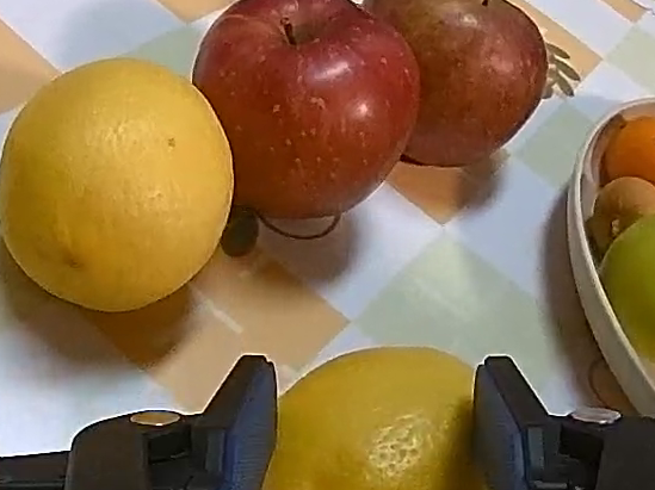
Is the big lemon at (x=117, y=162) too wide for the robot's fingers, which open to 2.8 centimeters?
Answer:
yes
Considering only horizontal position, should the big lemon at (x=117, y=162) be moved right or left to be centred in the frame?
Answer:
right
